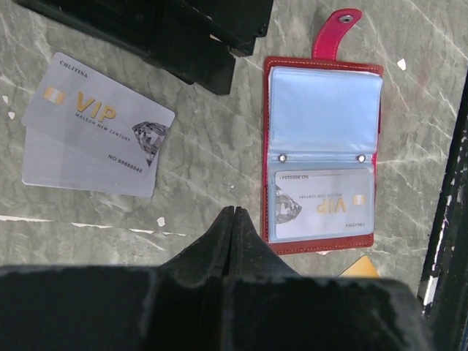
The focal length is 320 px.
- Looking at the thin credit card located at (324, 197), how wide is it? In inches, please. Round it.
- I'd put it at 2in.
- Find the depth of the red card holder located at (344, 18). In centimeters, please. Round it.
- That's 22cm.
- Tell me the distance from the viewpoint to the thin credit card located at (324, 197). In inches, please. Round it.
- It's roughly 10in from the lens.
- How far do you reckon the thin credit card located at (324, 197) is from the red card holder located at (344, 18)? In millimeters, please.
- Just about 135mm.
